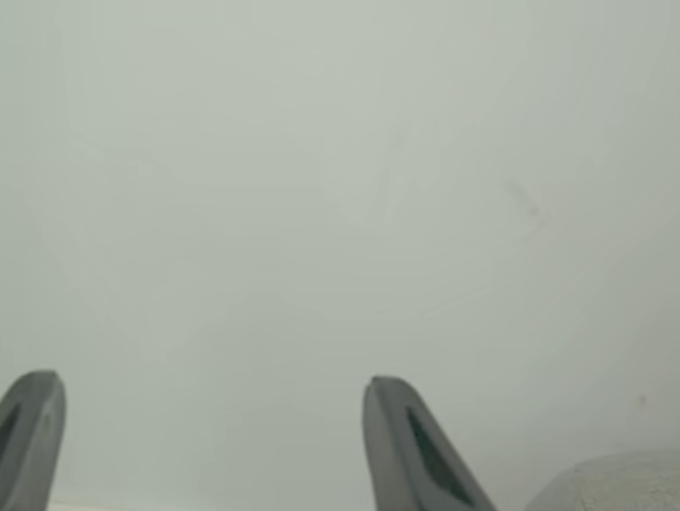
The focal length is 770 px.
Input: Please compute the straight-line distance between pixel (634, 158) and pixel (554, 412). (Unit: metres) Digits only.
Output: 0.235
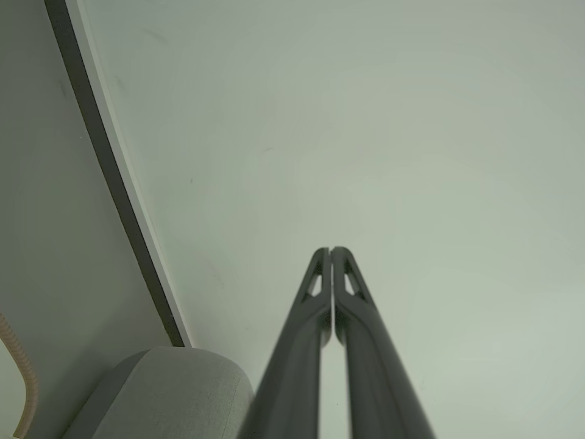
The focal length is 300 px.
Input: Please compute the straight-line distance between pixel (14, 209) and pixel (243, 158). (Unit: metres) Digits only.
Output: 0.398
